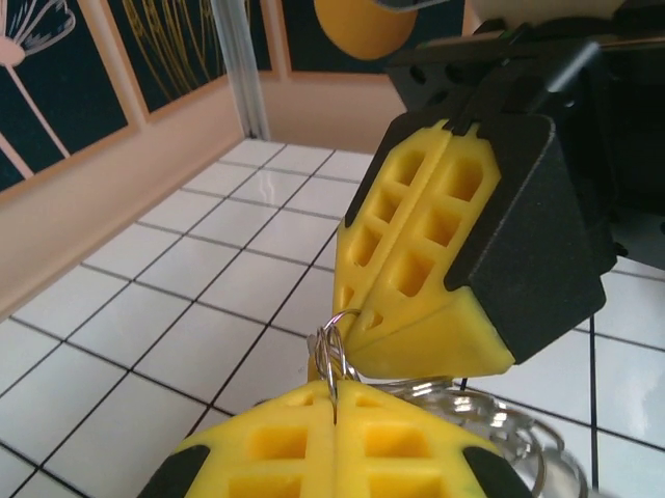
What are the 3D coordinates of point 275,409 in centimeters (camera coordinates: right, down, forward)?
(-1.0, 3.0, 7.7)

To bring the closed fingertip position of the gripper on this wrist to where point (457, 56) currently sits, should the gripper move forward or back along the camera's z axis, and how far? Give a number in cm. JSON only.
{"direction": "forward", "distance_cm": 2.0}

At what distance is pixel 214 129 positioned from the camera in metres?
0.788

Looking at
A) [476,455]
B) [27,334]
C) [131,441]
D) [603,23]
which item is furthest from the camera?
[27,334]

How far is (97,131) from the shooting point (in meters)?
0.574

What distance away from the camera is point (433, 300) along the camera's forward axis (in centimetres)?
8.8

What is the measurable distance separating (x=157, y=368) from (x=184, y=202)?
0.315 meters

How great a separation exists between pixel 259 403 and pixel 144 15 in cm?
58.3

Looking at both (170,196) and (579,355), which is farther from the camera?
(170,196)

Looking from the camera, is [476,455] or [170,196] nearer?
[476,455]

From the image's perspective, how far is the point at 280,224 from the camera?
0.573 m

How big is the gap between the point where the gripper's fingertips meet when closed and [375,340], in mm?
16

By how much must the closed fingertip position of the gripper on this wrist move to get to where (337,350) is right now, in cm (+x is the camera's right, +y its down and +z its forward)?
(0.0, -1.0, 0.6)

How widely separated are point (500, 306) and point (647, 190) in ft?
0.163

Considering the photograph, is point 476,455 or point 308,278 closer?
point 476,455

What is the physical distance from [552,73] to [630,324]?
0.403 meters

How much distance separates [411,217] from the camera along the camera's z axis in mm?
101

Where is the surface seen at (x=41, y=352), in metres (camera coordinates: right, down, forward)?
(-0.306, 0.107, 0.430)

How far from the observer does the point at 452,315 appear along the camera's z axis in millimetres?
86

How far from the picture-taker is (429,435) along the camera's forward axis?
69 mm

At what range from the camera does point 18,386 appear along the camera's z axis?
0.399 metres

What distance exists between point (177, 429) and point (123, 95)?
48.7 centimetres

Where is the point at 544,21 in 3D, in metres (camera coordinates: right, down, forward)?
(0.057, -0.061, 0.107)

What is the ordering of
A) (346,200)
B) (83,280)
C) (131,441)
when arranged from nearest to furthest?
(131,441) < (83,280) < (346,200)

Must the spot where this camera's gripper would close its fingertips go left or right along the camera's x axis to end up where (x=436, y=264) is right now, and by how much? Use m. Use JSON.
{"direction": "right", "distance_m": 0.022}

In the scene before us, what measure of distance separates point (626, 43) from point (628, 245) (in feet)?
0.185

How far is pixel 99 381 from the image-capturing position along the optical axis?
15.57 inches
